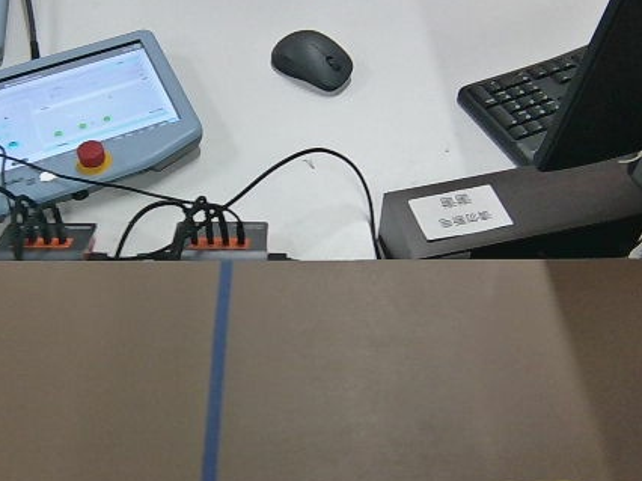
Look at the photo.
If this photo were rotated 180 degrees, would the keyboard at column 514, row 106 end up left of centre?
Answer:
Yes.
Which side edge of the frame is the keyboard at column 514, row 106 closest to: right or left?
Answer:
Right.
